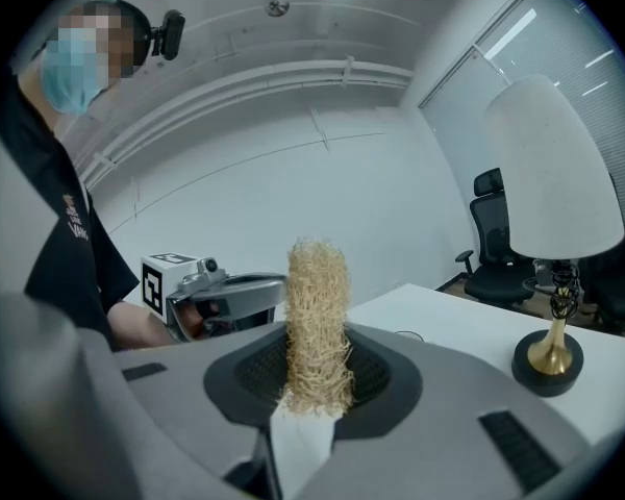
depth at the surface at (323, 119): 159 cm
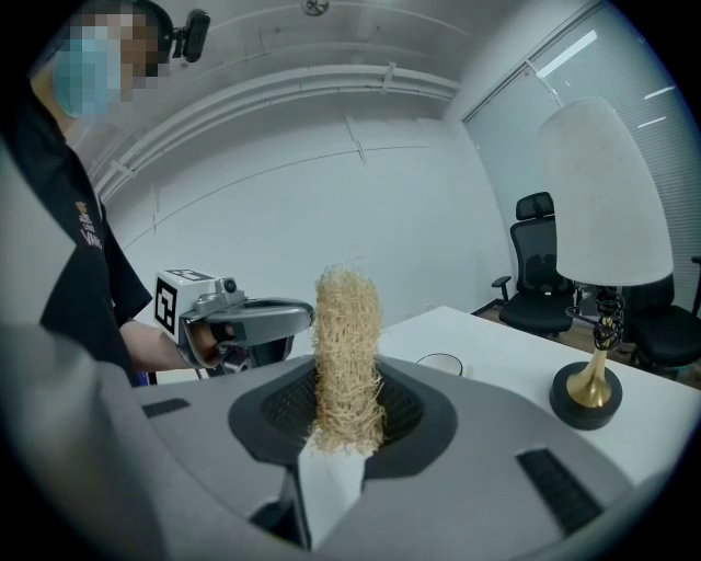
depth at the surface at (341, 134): 150 cm
